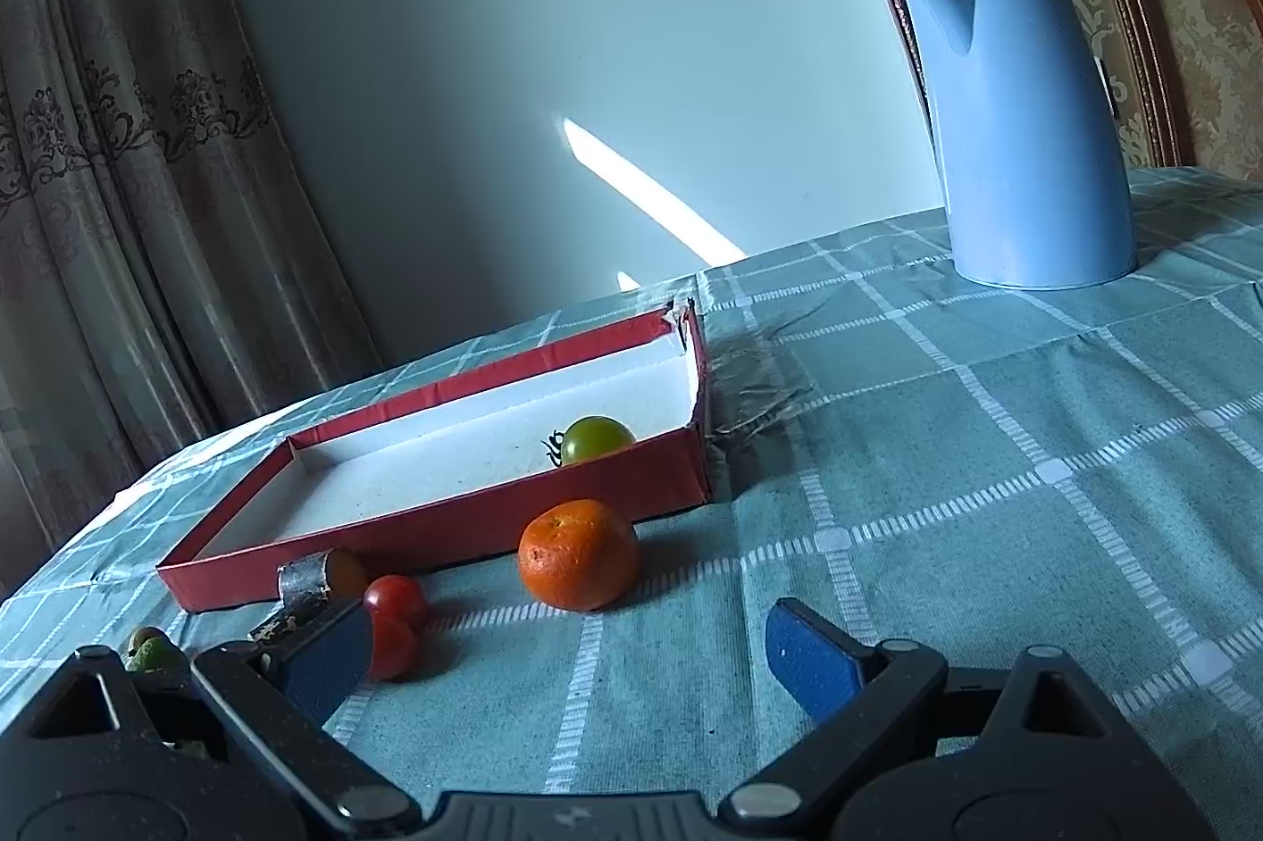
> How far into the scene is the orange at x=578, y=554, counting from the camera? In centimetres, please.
~22.8 centimetres
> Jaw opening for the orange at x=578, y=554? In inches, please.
~1.7 inches
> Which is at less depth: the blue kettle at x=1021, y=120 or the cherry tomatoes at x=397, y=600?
The cherry tomatoes
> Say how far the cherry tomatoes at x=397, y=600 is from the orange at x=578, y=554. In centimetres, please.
~8.0 centimetres
